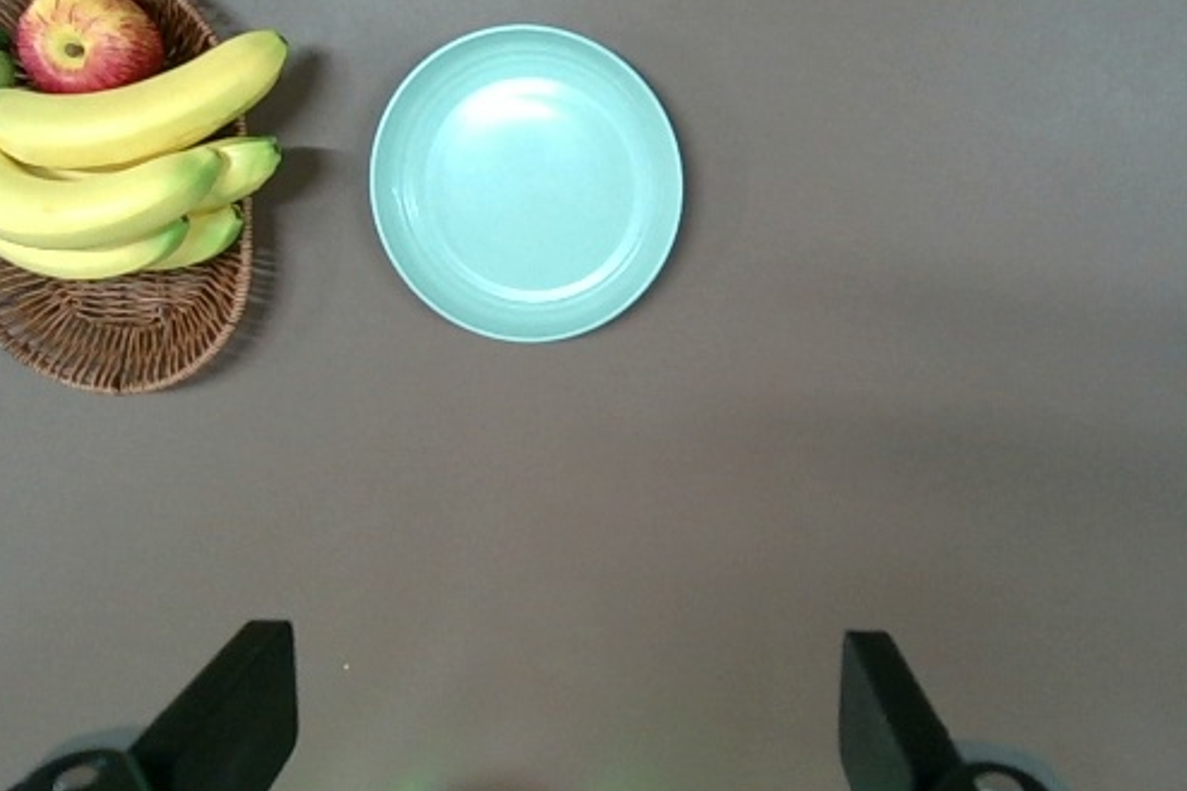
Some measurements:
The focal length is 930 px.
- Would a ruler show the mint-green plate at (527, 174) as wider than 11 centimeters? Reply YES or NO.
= YES
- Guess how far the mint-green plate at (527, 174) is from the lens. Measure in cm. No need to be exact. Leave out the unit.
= 61
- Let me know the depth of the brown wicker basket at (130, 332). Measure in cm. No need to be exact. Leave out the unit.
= 64
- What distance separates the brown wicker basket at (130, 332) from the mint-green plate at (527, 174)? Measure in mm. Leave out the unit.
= 296
